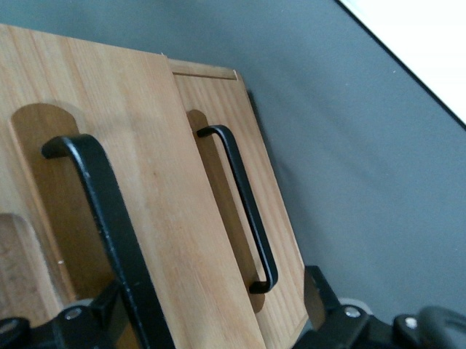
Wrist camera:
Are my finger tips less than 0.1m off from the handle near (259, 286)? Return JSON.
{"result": false}
